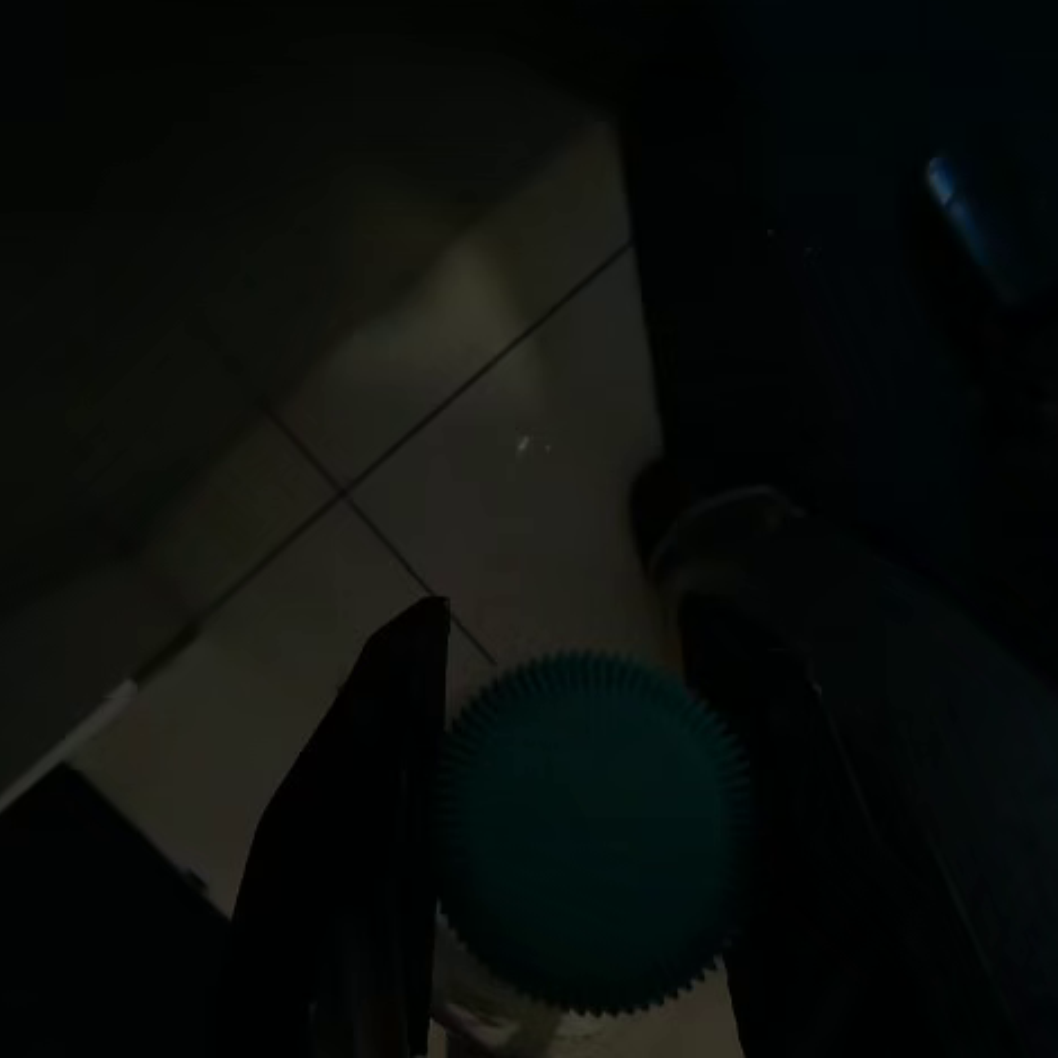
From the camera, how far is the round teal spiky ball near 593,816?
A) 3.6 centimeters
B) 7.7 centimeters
B)
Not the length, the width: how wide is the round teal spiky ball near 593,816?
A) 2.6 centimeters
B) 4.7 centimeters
A)
